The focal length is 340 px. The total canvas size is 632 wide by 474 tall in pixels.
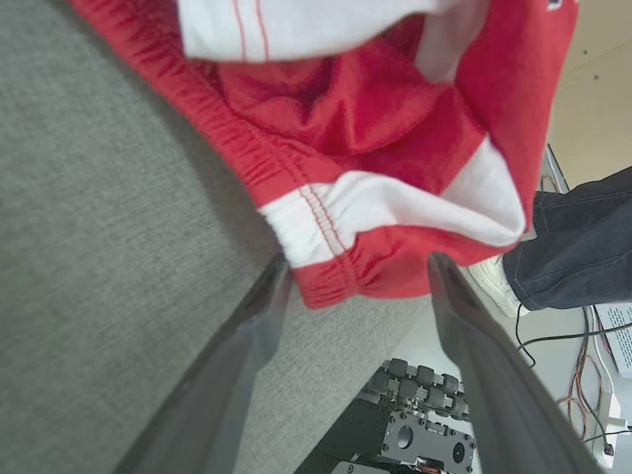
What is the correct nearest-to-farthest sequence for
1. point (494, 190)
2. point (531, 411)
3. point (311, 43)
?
point (531, 411), point (311, 43), point (494, 190)

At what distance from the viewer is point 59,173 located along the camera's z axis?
91 mm

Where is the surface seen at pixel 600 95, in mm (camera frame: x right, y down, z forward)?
(745, -372, 781)

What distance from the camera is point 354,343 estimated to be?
0.143 meters

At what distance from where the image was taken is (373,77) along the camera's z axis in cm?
9.9

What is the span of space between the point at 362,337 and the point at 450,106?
98mm

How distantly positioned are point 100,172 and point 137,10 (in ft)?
0.142

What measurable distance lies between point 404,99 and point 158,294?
0.301 ft

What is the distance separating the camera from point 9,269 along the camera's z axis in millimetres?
84

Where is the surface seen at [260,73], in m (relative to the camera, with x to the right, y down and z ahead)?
(-0.015, -0.044, 0.090)

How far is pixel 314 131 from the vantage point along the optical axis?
0.095m

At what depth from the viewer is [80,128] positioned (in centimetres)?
9.5

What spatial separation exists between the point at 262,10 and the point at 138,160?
0.182 ft

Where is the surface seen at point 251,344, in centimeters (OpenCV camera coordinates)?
(-1.4, 2.4, 7.8)

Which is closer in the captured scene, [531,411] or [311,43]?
[531,411]

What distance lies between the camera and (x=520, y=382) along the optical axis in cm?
5.9

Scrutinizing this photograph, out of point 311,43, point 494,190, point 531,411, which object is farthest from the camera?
point 494,190

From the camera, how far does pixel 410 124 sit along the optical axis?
10.1 centimetres

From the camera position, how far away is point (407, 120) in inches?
3.96

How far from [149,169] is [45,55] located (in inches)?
1.48

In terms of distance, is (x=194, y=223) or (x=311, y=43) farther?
(x=194, y=223)

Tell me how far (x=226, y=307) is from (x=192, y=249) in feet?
0.069

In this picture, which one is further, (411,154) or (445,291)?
(411,154)
